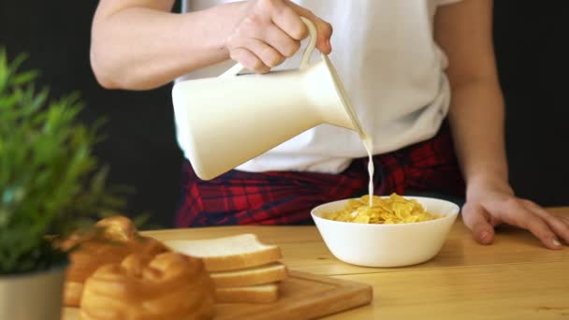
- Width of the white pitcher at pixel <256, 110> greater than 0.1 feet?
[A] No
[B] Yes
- [B]
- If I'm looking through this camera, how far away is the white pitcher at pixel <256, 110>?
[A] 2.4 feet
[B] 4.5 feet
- [B]
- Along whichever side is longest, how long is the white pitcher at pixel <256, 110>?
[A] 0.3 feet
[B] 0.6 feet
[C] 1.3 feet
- [B]
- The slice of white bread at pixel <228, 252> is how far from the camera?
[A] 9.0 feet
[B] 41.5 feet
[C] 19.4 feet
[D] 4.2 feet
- [D]
